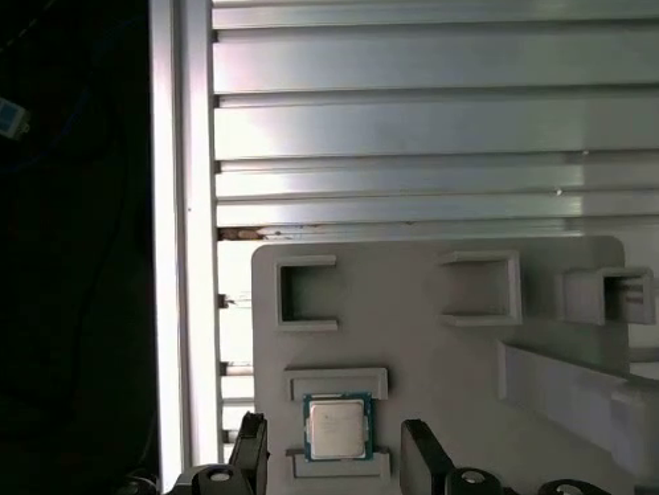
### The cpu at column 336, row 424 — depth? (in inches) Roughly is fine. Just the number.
11

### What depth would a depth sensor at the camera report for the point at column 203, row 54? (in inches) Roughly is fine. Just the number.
13

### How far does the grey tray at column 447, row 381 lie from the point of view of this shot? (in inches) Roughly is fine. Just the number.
12

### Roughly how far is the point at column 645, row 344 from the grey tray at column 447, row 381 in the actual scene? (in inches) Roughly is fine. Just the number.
5

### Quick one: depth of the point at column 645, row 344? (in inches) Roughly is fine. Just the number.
12

